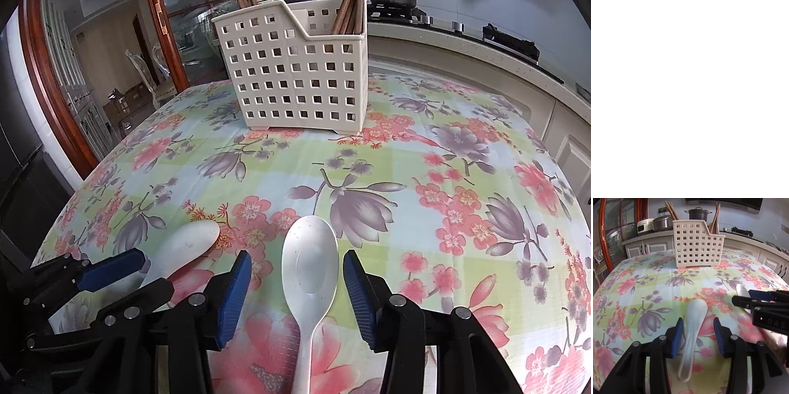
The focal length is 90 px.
Estimate the camera's range to the white soup spoon seen at (694, 330).
about 13.2 centimetres
Estimate the camera's range to the spot at pixel (719, 246).
about 23.9 centimetres
Estimate the camera's range to the spot at pixel (682, 294).
about 19.8 centimetres
Estimate the camera's range to the spot at pixel (738, 318).
about 14.9 centimetres
Estimate the camera's range to the spot at pixel (651, 233).
about 69.8 centimetres
